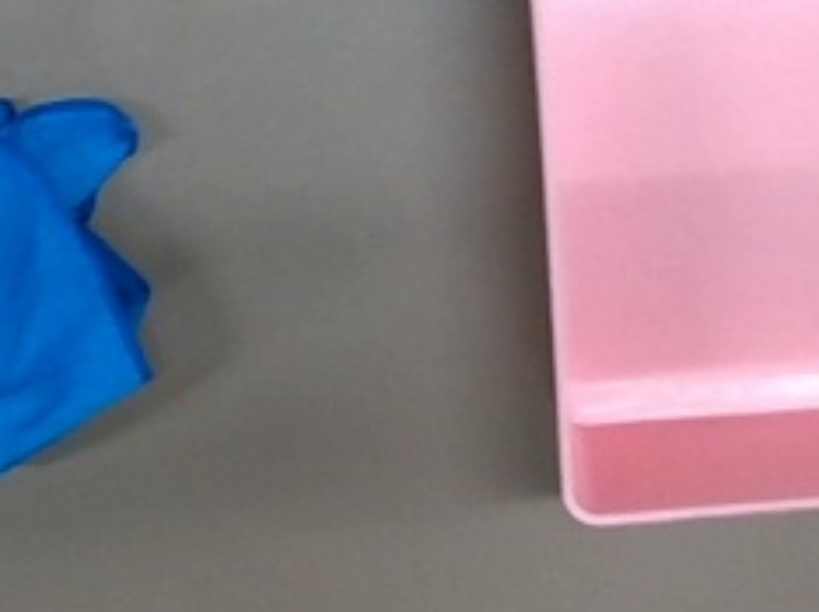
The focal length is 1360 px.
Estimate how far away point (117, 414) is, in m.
0.646
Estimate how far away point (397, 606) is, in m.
0.663
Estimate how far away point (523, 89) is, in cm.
61.5
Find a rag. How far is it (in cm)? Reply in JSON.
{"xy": [12, 292], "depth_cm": 60.0}
